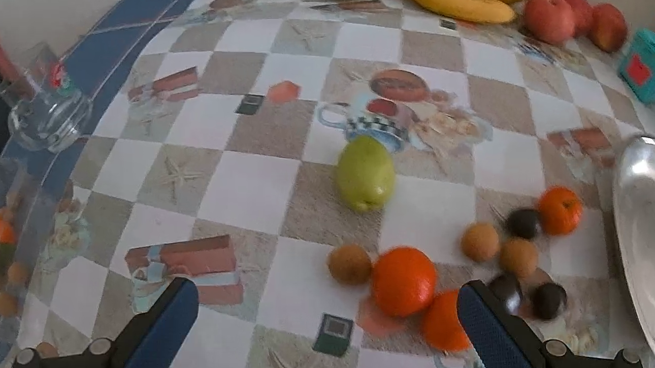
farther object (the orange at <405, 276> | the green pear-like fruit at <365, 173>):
green pear-like fruit
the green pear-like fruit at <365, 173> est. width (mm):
37
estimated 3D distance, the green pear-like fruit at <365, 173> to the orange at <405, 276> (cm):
7
